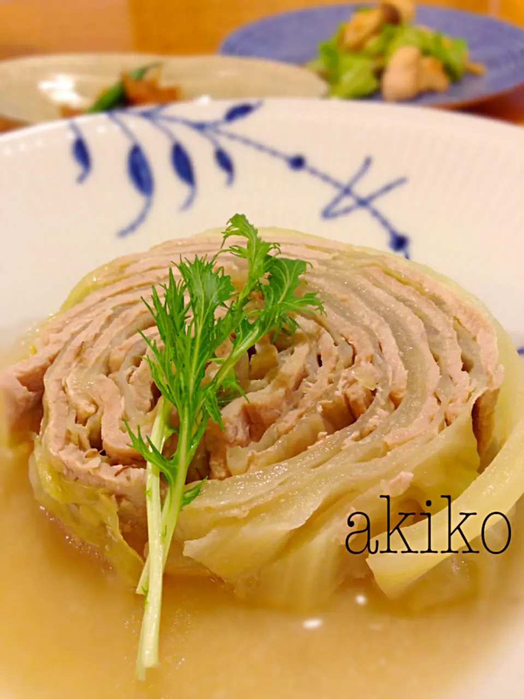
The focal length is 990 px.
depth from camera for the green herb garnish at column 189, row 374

19.7cm

